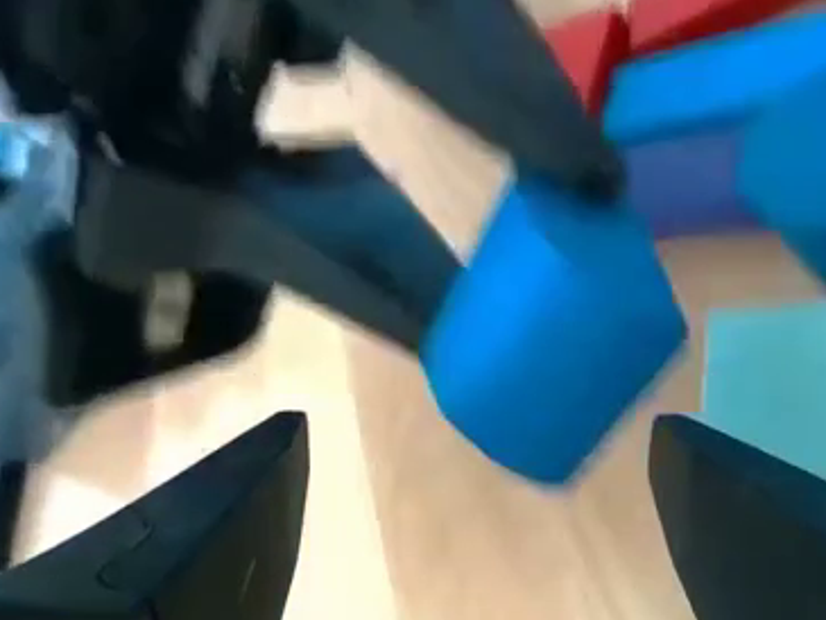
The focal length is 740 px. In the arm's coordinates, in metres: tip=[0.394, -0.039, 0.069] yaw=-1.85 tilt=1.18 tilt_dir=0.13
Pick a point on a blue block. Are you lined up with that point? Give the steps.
Blue block: at (557, 333)
Spot straight below the gripper: (492, 447)
Offset right in the picture: about 0.020 m
Offset up in the picture: about 0.006 m
Picture right, in the arm's axes = (cos(yaw), sin(yaw)) = (cos(-1.85), sin(-1.85)) = (-0.276, -0.961)
Picture up, in the arm's axes = (-sin(yaw), cos(yaw)) = (0.961, -0.276)
Move = offset right * picture right + offset up * picture up = 0.020 * (-0.276, -0.961) + 0.006 * (0.961, -0.276) = (0.000, -0.021) m
Goal = tip + move = (0.394, -0.039) + (0.000, -0.021) = (0.394, -0.060) m
Length of the move = sqrt(0.000^2 + (-0.021)^2) = 0.021 m
Lined up (within 0.02 m)? 0.021 >= 0.02, so no
